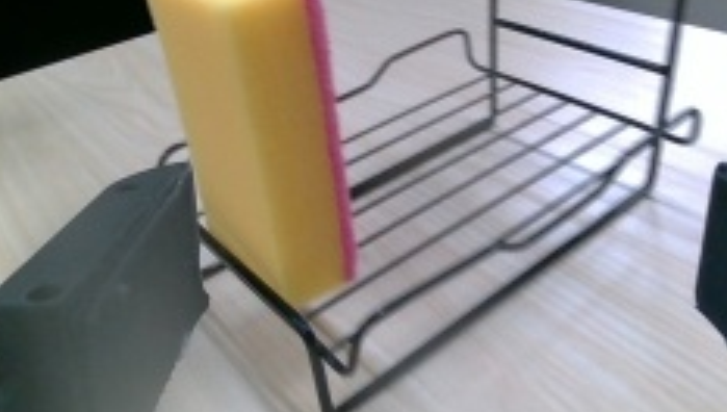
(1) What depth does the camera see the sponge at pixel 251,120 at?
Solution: 18.8cm.
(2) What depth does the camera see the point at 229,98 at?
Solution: 19.3cm.
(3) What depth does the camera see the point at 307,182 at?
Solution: 20.3cm.
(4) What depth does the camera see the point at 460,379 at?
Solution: 24.6cm.
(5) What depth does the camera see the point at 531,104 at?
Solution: 40.9cm.
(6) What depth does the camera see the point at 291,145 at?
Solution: 19.5cm.
